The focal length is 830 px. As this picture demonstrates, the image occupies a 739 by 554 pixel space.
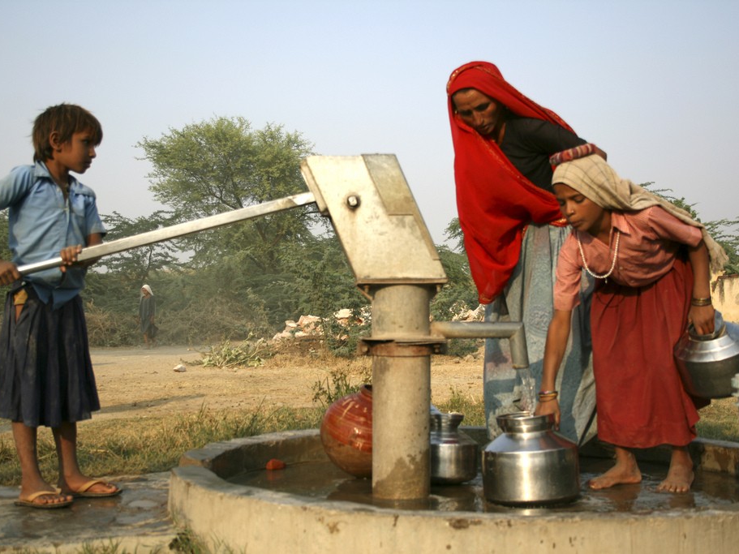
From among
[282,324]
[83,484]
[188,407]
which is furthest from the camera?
[282,324]

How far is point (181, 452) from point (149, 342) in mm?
17311

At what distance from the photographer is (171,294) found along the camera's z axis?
25.2 meters

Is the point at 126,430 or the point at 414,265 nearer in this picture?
the point at 414,265

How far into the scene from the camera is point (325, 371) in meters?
11.8

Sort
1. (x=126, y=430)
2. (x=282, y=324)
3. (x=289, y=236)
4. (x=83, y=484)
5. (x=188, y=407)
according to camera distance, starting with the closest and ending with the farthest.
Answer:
(x=83, y=484), (x=126, y=430), (x=188, y=407), (x=282, y=324), (x=289, y=236)

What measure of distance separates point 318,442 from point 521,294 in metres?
1.23

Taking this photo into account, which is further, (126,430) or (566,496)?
(126,430)

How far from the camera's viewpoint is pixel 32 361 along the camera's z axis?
10.8ft

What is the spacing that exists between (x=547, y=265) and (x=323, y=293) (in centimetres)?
976

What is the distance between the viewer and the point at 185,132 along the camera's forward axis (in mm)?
29852

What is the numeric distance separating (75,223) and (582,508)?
7.56ft

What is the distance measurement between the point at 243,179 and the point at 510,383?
86.0ft

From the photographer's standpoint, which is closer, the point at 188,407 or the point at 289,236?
the point at 188,407

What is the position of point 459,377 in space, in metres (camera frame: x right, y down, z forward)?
(1.19, 1.33, 10.94)

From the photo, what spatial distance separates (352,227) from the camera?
2.76 metres

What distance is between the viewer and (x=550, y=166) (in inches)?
147

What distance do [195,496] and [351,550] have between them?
64 centimetres

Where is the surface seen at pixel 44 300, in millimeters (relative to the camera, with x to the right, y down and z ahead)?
(-1320, 95, 3330)

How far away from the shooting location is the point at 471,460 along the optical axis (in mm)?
3268

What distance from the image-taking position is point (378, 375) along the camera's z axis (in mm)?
2804

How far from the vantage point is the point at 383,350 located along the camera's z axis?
279 centimetres

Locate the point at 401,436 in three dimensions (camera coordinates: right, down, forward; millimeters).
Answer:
(109, 538, 2786)
